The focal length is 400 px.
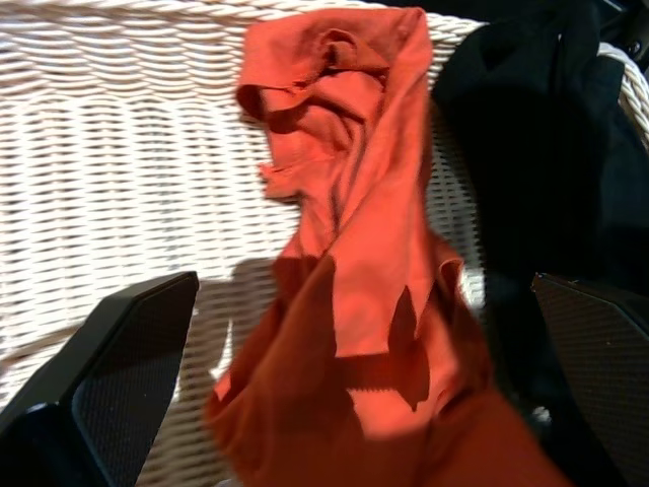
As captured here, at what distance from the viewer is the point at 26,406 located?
58mm

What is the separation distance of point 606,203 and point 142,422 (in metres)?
0.23

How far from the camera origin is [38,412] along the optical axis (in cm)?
5.7

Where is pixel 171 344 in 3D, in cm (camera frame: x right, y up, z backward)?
(-3.4, -2.2, -9.0)

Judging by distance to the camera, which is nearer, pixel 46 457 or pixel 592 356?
pixel 46 457

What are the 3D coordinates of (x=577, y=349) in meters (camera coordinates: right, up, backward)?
(0.060, -0.024, -0.092)

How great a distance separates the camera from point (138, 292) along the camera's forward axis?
0.270ft

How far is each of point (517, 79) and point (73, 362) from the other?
0.25 m

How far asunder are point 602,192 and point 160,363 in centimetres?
22.8

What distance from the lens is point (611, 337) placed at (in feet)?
0.27

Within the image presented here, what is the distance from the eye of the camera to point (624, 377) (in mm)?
78

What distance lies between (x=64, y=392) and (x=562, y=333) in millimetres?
105

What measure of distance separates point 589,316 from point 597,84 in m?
0.19

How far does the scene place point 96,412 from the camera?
6.3 cm

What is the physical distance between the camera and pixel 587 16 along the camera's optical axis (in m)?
0.23

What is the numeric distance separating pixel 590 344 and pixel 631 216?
162mm

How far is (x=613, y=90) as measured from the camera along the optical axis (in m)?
0.22

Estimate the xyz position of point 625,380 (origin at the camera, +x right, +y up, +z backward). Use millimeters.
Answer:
(61, -27, -78)

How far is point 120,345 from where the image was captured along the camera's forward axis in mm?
70
